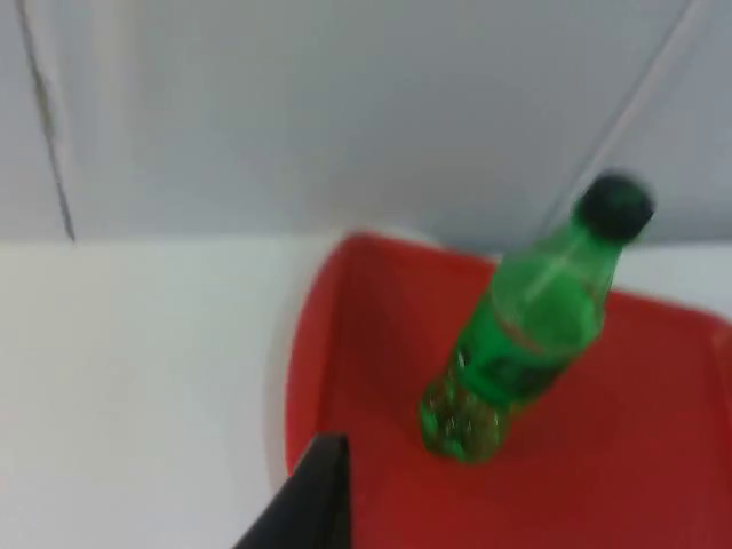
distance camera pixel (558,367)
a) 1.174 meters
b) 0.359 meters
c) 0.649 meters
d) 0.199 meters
b)
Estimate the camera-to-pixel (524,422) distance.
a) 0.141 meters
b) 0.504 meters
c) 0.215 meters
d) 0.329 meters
b)
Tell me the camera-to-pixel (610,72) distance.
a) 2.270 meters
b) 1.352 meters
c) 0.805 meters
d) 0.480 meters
d)
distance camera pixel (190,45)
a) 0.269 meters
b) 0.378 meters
b)
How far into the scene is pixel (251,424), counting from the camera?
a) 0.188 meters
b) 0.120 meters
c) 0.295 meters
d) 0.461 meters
d)
